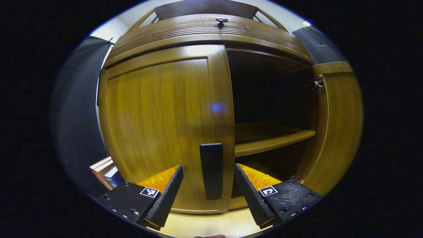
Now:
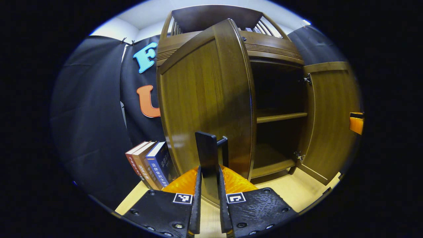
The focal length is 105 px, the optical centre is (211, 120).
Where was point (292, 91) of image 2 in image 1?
[296, 100]
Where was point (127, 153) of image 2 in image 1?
[90, 167]
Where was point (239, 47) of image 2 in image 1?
moved
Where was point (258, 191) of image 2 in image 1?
on the gripper
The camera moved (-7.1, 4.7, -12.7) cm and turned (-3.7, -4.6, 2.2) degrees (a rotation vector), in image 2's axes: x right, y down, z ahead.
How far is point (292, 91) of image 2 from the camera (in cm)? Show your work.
In image 1: (296, 100)
Lens distortion: too large to triangulate
Depth by eye ≈ 35.6 cm
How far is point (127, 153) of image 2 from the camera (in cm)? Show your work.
In image 1: (90, 167)
Lens distortion: too large to triangulate
Depth by eye ≈ 28.8 cm
